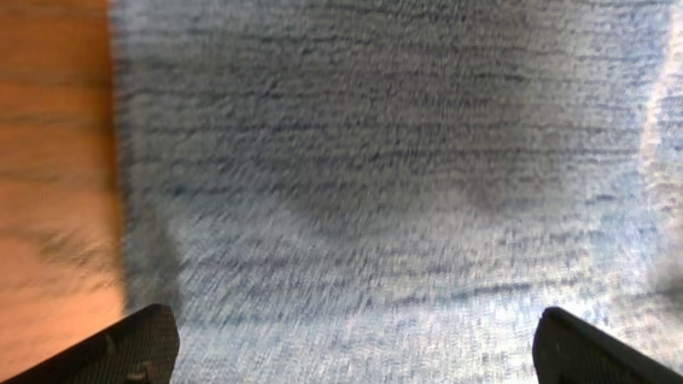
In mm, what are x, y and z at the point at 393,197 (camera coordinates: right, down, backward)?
(16, 2, -117)

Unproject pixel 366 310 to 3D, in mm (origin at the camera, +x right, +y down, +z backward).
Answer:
(8, 38, -124)

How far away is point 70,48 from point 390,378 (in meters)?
0.131

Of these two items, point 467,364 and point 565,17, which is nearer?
point 565,17

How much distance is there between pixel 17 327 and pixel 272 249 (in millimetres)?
67

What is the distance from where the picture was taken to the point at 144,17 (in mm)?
91

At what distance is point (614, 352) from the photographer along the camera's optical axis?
0.069 metres

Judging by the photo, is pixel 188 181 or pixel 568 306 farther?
pixel 568 306

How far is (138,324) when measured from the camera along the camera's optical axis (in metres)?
0.083

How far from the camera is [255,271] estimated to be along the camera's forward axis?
0.370 ft

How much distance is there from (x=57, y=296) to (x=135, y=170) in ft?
0.128

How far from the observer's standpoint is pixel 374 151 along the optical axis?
11.2cm

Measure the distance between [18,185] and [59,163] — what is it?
0.010 metres

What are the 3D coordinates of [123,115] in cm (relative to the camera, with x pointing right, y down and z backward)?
(-5.3, -1.9, -9.5)

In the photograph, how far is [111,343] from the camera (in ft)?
0.242

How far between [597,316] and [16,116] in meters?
0.194

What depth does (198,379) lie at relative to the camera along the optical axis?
117mm

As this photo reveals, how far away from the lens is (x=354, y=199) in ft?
0.374

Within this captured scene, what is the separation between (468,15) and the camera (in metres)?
0.107

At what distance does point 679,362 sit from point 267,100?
20.5 cm

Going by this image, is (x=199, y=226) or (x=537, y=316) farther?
(x=537, y=316)
